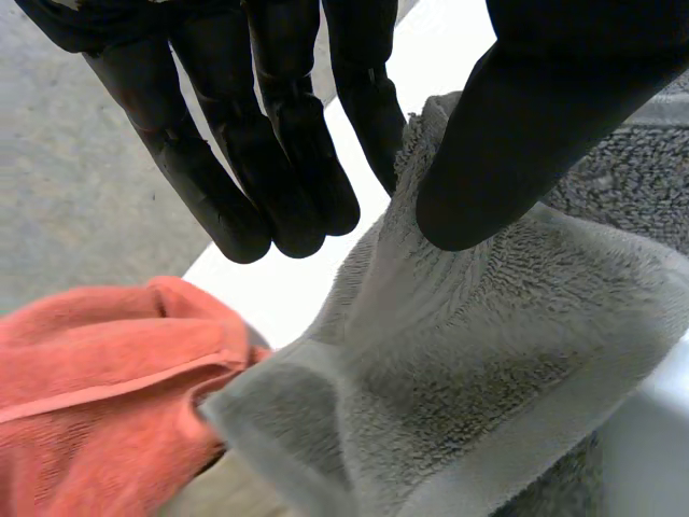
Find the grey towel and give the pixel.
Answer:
(484, 357)

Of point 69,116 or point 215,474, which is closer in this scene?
point 215,474

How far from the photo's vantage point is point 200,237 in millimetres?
613

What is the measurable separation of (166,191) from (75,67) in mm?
171

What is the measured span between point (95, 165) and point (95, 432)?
0.407m

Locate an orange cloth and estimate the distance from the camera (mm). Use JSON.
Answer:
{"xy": [97, 397], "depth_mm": 226}

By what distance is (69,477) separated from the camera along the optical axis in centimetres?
21.8

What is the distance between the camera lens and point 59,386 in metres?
0.229

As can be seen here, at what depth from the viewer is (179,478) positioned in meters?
0.193

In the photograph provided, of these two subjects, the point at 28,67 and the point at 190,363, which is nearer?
the point at 190,363

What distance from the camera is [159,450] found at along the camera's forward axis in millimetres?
199

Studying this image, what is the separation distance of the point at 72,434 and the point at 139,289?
176 mm

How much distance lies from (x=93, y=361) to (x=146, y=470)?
0.079 metres

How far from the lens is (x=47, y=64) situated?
0.477 m

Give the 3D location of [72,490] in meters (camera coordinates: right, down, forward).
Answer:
(-0.140, 0.118, 0.215)

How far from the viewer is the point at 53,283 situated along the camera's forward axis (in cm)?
54.4

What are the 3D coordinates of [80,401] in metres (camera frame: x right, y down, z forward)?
(-0.142, 0.075, 0.224)

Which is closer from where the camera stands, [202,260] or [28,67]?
[28,67]

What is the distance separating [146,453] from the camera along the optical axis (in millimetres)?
204
